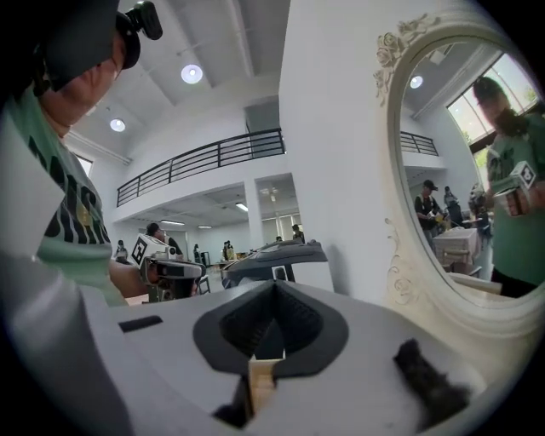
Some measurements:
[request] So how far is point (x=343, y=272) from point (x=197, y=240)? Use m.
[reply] approx 5.94 m
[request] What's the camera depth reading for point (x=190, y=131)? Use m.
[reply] Estimated at 2.98 m.
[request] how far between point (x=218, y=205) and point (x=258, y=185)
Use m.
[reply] I get 1.76 m.
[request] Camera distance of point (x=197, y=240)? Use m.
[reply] I'd estimate 5.20 m.
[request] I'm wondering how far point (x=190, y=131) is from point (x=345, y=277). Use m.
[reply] ~4.77 m
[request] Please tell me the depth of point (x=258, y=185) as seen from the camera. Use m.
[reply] 2.97 m or so.
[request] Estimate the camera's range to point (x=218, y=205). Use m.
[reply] Point (x=218, y=205) sits about 3.92 m away.
